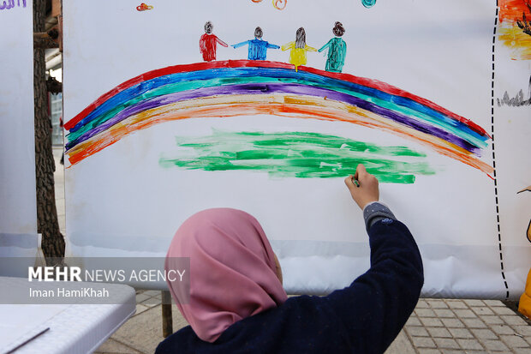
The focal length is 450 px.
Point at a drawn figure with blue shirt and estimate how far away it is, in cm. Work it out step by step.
Position in the image: (257, 46)
Endpoints: (232, 45), (279, 46)
Size in pixels = √((279 - 232)² + (46 - 45)²) = 47 px
Real size ≈ 12.6 cm
Distance = focal length · real size / size in pixels = 450 · 12.6 / 47 = 120.6 cm
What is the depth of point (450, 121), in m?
1.159
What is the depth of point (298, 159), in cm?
122.1
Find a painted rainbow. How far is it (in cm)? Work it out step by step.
Position in the image: (270, 98)
Endpoints: (68, 122), (486, 132)
Size in pixels = √((486 - 68)² + (132 - 122)²) = 418 px
Real size ≈ 112.2 cm
Distance = focal length · real size / size in pixels = 450 · 112.2 / 418 = 120.8 cm
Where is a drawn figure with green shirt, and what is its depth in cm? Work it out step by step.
Position in the image: (336, 50)
Endpoints: (333, 72), (338, 22)
Size in pixels = √((338 - 333)² + (72 - 22)²) = 50 px
Real size ≈ 13.0 cm
Distance = focal length · real size / size in pixels = 450 · 13.0 / 50 = 117.0 cm
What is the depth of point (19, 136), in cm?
136.5
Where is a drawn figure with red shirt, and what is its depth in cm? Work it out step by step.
Position in the image: (210, 43)
Endpoints: (209, 21), (209, 61)
Size in pixels = 61 - 21 = 40 px
Real size ≈ 10.9 cm
Distance = focal length · real size / size in pixels = 450 · 10.9 / 40 = 122.6 cm
